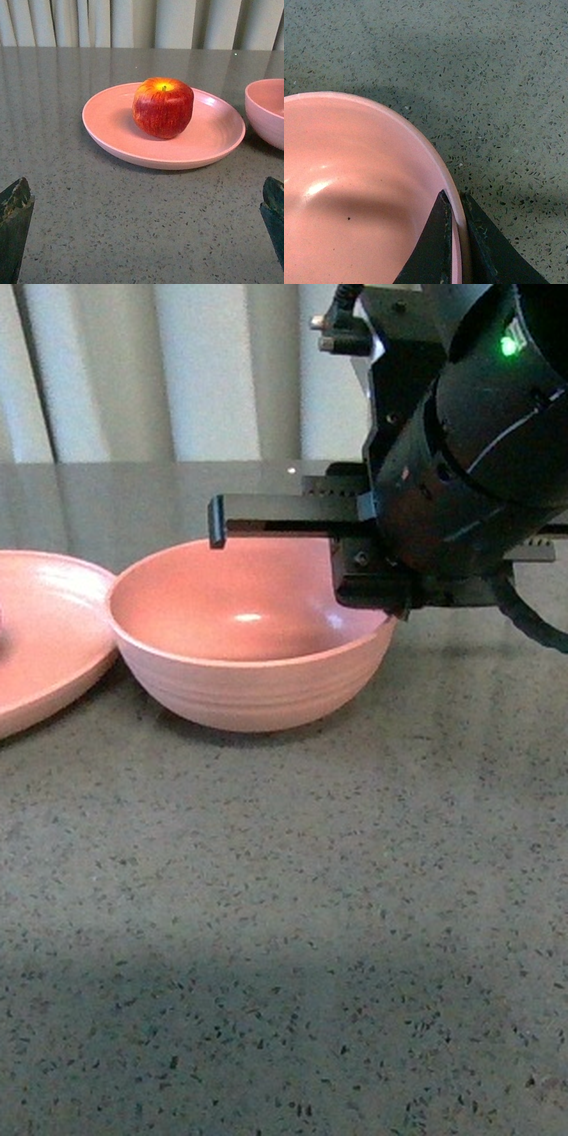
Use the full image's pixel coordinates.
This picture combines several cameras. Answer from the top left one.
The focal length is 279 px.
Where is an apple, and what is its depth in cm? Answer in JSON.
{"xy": [163, 107], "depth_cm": 29.7}
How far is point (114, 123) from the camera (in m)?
0.36
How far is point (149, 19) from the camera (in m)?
0.72
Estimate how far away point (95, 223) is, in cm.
23.1
